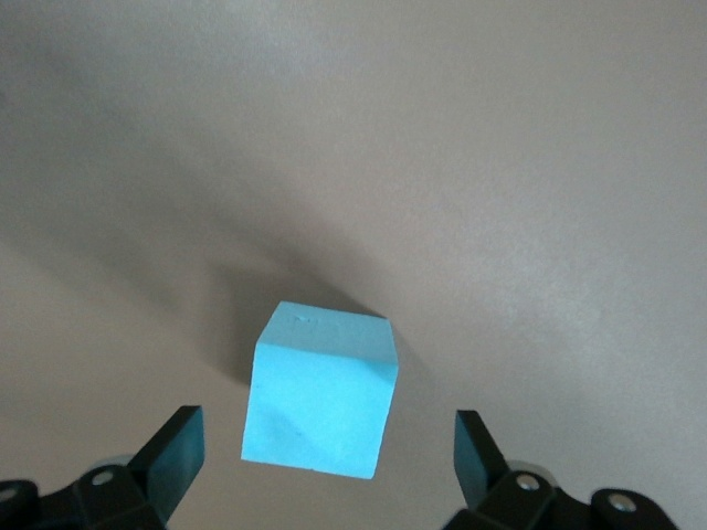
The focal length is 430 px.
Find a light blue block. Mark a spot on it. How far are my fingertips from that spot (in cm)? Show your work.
Where the fingertips would meet: at (330, 431), depth ≈ 16.4 cm
Light blue block: at (325, 364), depth ≈ 17.8 cm
Ahead = object depth - fingertip depth = 17.8 - 16.4 = 1.4 cm
Right of the fingertips ≈ -0.3 cm
Down from the fingertips ≈ -2.3 cm
Distance = √(ahead² + right² + down²) = √(1.4² + (-0.3)² + (-2.3)²) = 2.7 cm
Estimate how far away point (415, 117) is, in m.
0.21
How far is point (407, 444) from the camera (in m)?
0.26
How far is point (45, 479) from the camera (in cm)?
26.2
